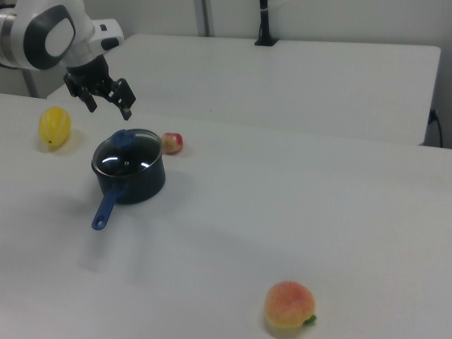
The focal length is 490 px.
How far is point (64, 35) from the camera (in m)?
0.803
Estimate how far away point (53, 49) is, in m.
0.791
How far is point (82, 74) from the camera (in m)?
0.929
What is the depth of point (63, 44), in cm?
80.6
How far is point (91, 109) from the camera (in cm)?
106.9
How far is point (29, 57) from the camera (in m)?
0.774
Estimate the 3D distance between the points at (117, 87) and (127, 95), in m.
0.032
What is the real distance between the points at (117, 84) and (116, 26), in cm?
11.1
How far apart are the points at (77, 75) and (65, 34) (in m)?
0.140
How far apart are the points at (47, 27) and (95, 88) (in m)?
0.220
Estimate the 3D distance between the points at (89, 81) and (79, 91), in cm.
11.4
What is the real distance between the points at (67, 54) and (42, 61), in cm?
10.3
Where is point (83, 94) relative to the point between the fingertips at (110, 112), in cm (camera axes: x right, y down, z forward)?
-4.8, -3.6, -4.6
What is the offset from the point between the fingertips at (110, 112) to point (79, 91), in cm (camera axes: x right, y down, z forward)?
-6.3, -4.6, -1.3
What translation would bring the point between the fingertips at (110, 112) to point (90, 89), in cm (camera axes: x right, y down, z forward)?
-3.1, -4.4, -6.0
